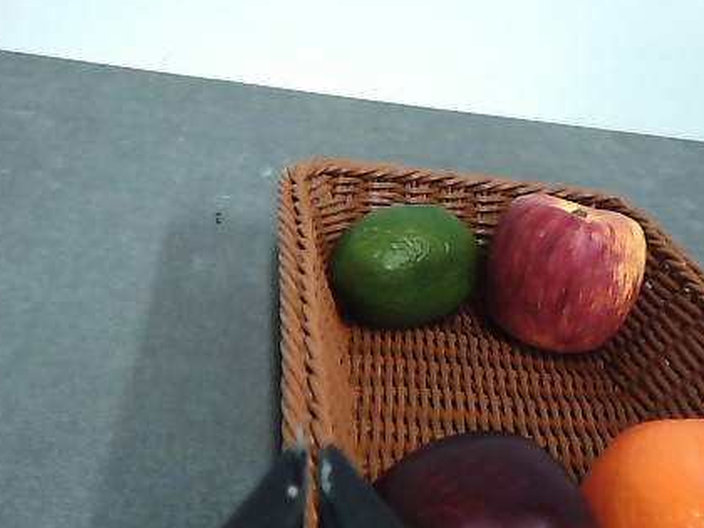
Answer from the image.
Quick one: depth of the spot at pixel (52, 131)?
Answer:
54.6 centimeters from the camera.
Compute the depth of the red-yellow apple at (564, 272) in camera coordinates.
Answer:
34.1 centimeters.
Tell me the distance from the camera to the basket at (463, 383).
Answer:
Close to 34.4 centimeters.
quick q: the spot at pixel (118, 419) under 20 centimeters from the cam?
Answer:
No.
I'd like to know the distance between the red-yellow apple at (564, 272) and the spot at pixel (470, 81).
Answer:
Somewhere around 43.1 centimeters.
Out of the spot at pixel (510, 10) and the spot at pixel (156, 143), which is closer in?
Answer:
the spot at pixel (156, 143)
How far are the spot at pixel (438, 210) and the basket at (463, 383) from each other?
Answer:
~8.5 centimeters
Depth of the spot at pixel (379, 483) from the viewer?
Answer:
Its depth is about 21.8 centimeters.
